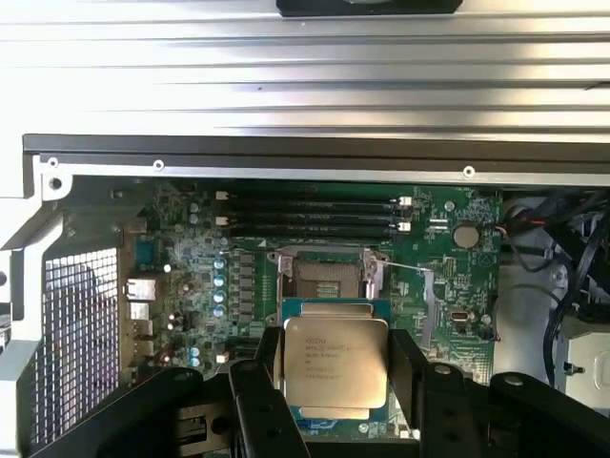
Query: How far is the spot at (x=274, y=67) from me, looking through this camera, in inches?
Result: The depth is 6.5 inches.
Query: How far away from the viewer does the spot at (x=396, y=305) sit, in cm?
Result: 32.1 centimetres from the camera.
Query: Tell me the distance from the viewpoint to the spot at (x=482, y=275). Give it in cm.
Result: I'd estimate 31.5 centimetres.
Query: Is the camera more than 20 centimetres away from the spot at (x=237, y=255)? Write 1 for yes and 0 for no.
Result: 1
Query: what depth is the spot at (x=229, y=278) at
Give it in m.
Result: 0.326 metres, roughly.
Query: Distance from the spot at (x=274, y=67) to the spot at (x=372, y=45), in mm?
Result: About 44 millimetres, straight-line.
